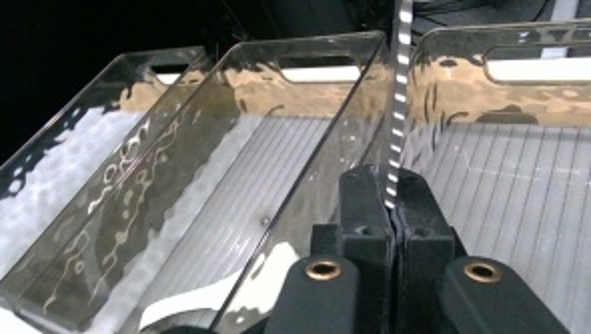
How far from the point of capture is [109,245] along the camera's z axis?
0.354 m

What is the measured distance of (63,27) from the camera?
1.160m

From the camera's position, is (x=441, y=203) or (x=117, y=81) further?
(x=117, y=81)

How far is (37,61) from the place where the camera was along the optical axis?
111.7 centimetres

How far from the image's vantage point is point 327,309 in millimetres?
61

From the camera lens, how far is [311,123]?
1.297 ft

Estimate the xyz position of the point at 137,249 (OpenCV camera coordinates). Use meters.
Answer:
(-0.130, 0.068, 0.373)

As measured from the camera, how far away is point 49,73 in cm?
114.1

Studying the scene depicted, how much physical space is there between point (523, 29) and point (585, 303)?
15.6 cm

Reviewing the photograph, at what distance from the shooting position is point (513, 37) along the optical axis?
0.252m

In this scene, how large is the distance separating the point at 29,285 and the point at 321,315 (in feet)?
1.051

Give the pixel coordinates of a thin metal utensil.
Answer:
(401, 59)

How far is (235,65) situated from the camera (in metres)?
0.405

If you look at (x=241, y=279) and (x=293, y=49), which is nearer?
(x=241, y=279)

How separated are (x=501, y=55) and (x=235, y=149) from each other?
0.245 metres

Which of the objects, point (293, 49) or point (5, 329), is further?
point (5, 329)

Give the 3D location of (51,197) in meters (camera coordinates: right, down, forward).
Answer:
(-0.250, 0.031, 0.471)

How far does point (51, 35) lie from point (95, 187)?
0.977 meters
